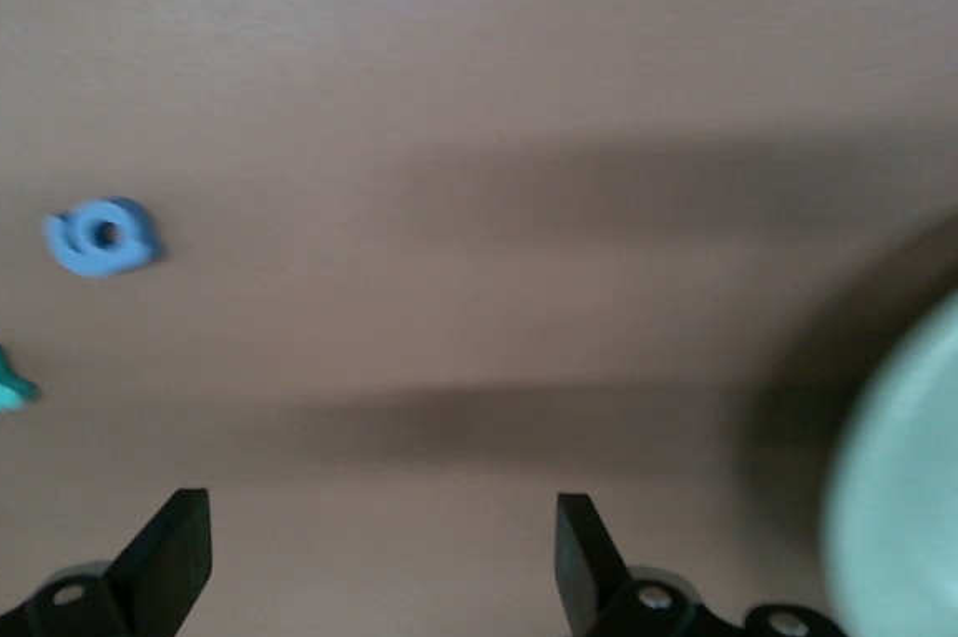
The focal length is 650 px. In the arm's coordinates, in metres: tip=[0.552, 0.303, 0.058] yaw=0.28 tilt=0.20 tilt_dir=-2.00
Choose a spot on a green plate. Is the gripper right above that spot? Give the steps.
Green plate: pixel (894, 486)
Where the gripper would land: (422, 400)
Offset right in the image ≈ 0.150 m
Offset up in the image ≈ -0.017 m
Image right, in the arm's axes = (cos(yaw), sin(yaw)) = (cos(0.28), sin(0.28)) = (0.961, 0.276)
Image up, in the arm's axes = (-sin(yaw), cos(yaw)) = (-0.276, 0.961)
Move = offset right · image right + offset up · image up = 0.150 · (0.961, 0.276) + (-0.017) · (-0.276, 0.961) = (0.149, 0.025) m
New position = tip + move = (0.552, 0.303) + (0.149, 0.025) = (0.701, 0.328) m
Length of the move = √(0.149² + 0.025²) = 0.151 m
Lined up (within 0.02 m)? 0.151 ≥ 0.02, so no
